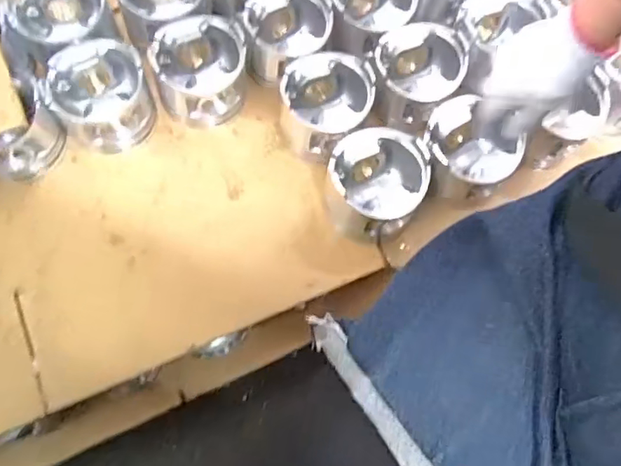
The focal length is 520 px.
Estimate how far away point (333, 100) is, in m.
0.618
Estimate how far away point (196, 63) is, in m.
0.624
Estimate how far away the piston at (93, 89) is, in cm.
64.2
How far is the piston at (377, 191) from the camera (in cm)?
62.6
